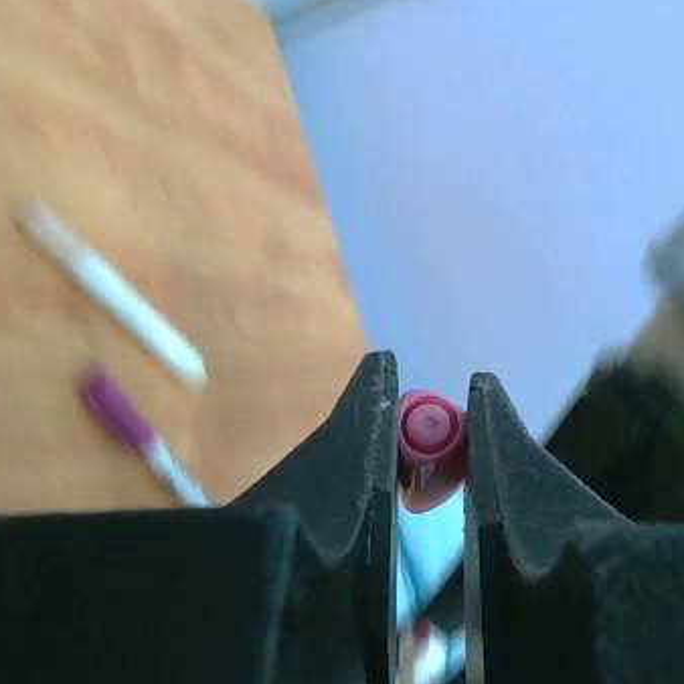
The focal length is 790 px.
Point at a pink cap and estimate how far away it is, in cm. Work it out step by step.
Pixel: (432, 421)
Endpoints: (433, 393), (433, 506)
Apparent size = 506 - 393 = 113 px
Real size ~ 1.9 cm
Distance = focal length * real size / apparent size = 790 * 1.9 / 113 = 13.3 cm
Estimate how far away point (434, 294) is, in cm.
79.1
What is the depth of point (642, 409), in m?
0.220
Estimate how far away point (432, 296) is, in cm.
79.2
